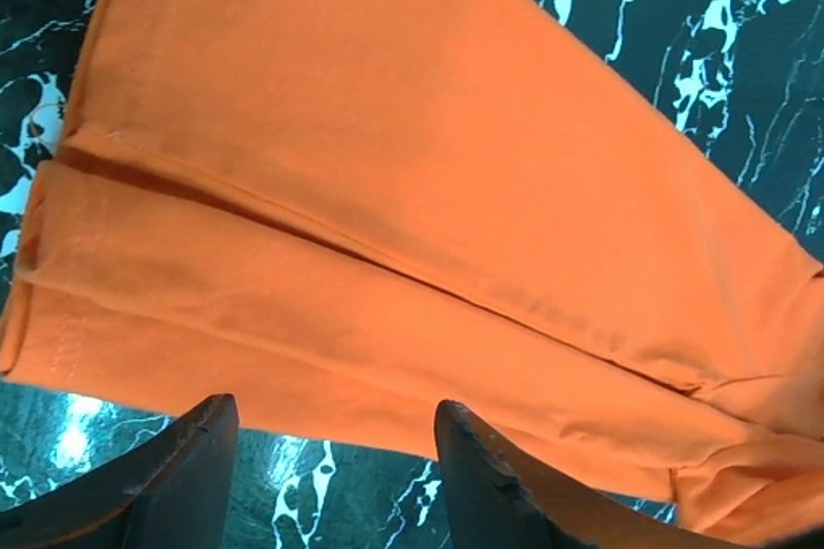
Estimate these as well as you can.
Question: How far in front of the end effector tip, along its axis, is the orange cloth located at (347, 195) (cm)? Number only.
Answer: 10.7

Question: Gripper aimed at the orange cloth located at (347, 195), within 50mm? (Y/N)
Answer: Y.

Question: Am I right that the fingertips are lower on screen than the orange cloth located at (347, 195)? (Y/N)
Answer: Y.

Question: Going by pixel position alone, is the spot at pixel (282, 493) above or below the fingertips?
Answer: Below.

